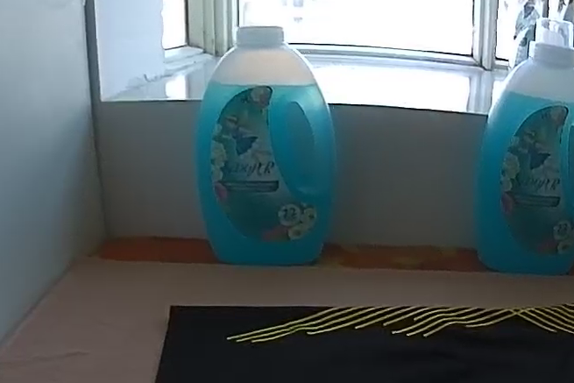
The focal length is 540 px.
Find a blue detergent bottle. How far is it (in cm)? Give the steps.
Position in the image: (265, 142)
Edges: (265, 26), (265, 264)
Span in pixels = 264 - 26 = 238 px
Physical span: about 27.8 cm
Depth = focal length * physical span / span in pixels = 540 * 27.8 / 238 = 63.1 cm
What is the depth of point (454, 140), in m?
0.625
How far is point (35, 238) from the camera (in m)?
0.562
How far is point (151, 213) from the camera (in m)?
0.731
